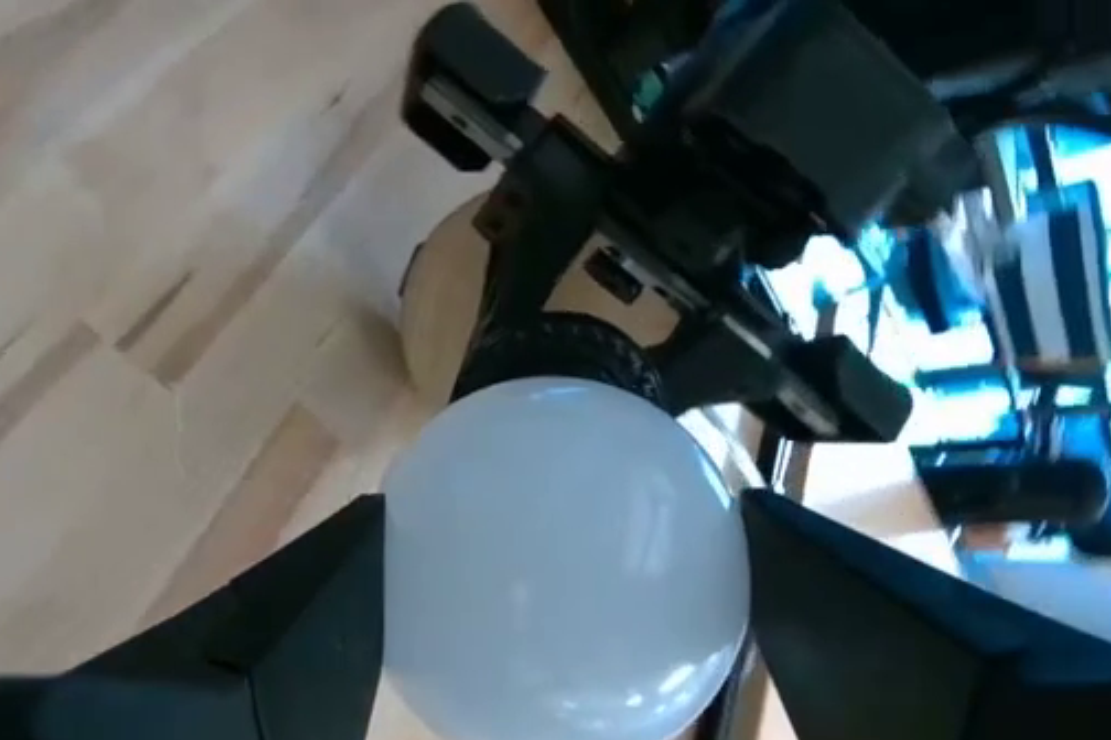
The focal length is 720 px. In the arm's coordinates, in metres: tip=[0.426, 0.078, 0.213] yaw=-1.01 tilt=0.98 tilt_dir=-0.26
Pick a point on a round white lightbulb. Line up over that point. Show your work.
Round white lightbulb: pixel (563, 578)
Where the gripper would land: (574, 519)
Error right in the picture ≈ -0.015 m
Error up in the picture ≈ -0.009 m
Picture right, in the arm's axes = (cos(yaw), sin(yaw)) = (cos(-1.01), sin(-1.01)) = (0.532, -0.847)
Picture up, in the arm's axes = (-sin(yaw), cos(yaw)) = (0.847, 0.532)
Move = error right × picture right + error up × picture up = -0.015 × (0.532, -0.847) + (-0.009) × (0.847, 0.532) = (-0.016, 0.008) m
Target = tip + move = (0.426, 0.078) + (-0.016, 0.008) = (0.410, 0.086) m
Length of the move = √((-0.016)² + 0.008²) = 0.018 m
Lined up to begin with (within 0.02 m)? 0.018 < 0.02, so yes
